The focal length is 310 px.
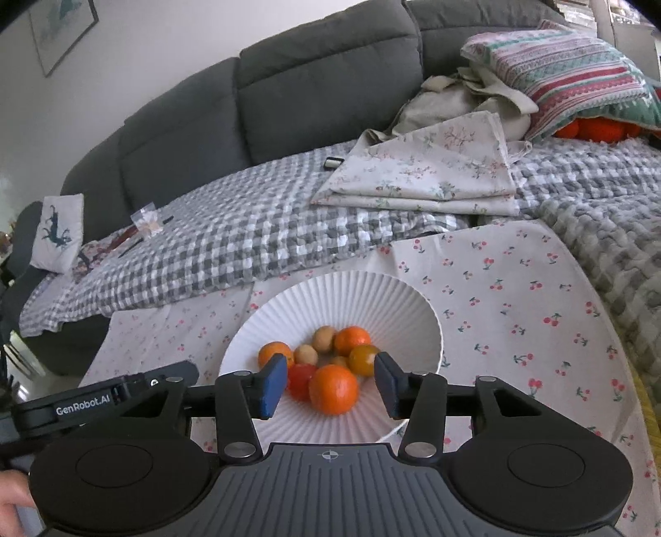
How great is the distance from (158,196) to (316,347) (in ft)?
3.291

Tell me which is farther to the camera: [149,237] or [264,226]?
[149,237]

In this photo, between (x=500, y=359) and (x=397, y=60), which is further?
(x=397, y=60)

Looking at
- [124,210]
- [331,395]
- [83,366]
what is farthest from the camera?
[124,210]

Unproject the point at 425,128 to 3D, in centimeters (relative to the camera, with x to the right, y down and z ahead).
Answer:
(17.1, -28.6, 49.2)

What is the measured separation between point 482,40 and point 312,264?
60.3 cm

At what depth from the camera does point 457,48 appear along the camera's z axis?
61.8cm

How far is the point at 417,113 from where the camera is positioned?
556 millimetres

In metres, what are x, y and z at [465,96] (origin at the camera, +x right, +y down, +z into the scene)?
(0.273, -0.384, 0.499)

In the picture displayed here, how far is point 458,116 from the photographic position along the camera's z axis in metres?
0.484

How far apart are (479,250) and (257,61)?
91.2cm

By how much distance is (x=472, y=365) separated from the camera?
0.246m

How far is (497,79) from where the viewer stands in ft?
1.410

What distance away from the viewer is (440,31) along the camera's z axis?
0.617 m

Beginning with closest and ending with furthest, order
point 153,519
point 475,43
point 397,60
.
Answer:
point 153,519, point 475,43, point 397,60

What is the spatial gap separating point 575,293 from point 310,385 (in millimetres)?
261

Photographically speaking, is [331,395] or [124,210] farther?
[124,210]

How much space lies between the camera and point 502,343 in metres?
0.246

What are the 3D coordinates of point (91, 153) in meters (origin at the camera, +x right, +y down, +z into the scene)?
(-1.153, -0.632, 1.041)

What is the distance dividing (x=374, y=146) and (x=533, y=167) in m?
0.304

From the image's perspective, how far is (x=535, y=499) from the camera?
0.116ft

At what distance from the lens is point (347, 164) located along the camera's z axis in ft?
1.763

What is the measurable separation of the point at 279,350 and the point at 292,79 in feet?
2.688
